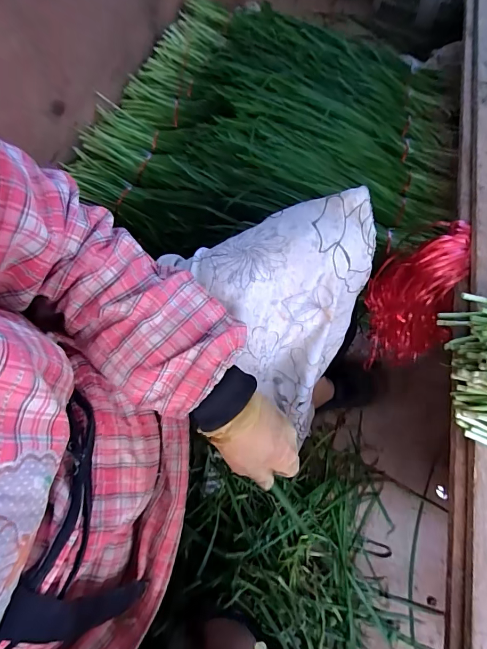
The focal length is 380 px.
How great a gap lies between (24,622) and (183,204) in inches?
22.99

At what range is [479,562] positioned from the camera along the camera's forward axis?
1.108 feet

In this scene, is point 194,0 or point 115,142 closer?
point 115,142

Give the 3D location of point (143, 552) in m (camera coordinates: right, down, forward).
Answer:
(-0.090, 0.204, 0.342)

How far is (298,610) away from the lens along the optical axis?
23.25 inches

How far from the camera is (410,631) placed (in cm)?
63.7

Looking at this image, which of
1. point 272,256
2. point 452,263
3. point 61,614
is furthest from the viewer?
point 452,263

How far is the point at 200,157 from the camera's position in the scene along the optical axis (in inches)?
27.36

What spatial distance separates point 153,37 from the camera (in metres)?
0.93

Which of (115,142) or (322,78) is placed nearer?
(115,142)

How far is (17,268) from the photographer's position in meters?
0.28

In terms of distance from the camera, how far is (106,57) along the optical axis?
2.490ft

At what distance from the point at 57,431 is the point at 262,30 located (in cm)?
92.1

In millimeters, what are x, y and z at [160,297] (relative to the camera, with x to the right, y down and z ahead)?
(-70, -23, 322)

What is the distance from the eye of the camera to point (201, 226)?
0.66 metres

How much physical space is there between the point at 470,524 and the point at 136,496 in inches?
12.24

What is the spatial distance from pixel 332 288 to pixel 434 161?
22.06 inches

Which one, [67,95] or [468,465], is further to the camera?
[67,95]

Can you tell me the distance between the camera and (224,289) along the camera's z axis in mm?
395

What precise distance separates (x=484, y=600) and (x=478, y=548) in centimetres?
3.9

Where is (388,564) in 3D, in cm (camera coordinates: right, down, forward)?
(25.7, 42.3, 67.6)

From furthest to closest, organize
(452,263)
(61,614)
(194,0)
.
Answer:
(194,0), (452,263), (61,614)

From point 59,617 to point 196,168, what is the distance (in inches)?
25.11
